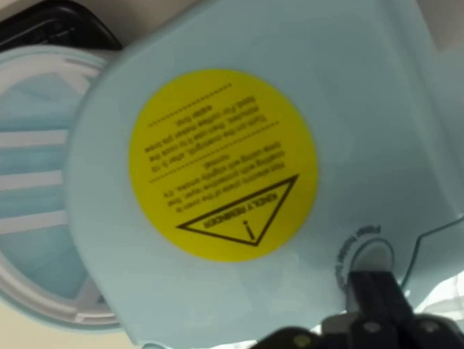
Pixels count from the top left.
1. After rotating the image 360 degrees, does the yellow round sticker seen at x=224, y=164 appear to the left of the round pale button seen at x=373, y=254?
Yes.
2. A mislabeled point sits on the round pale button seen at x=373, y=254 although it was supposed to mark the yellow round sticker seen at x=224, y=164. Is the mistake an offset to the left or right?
Right.
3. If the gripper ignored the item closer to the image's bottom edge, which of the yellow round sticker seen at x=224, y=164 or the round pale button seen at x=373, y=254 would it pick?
The yellow round sticker.
